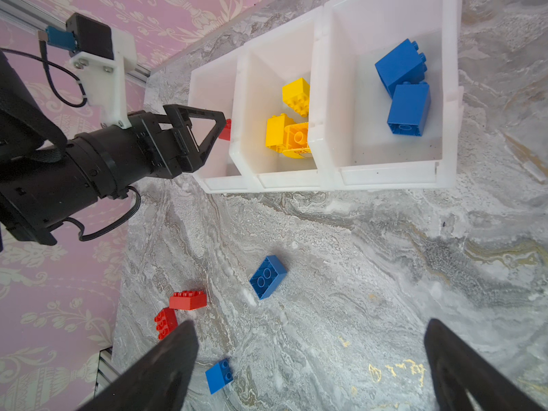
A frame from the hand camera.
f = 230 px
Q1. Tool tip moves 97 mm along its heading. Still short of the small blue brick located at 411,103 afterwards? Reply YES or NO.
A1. YES

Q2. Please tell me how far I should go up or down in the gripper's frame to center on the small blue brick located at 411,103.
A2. 65 mm up

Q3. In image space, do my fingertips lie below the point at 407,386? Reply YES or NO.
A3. NO

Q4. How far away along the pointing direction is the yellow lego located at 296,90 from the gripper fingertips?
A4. 254 mm

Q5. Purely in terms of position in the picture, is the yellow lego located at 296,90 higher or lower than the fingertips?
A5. higher

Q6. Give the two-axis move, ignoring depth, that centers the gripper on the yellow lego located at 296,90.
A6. 12 mm to the left / 73 mm up

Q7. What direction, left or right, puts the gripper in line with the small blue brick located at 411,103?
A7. right

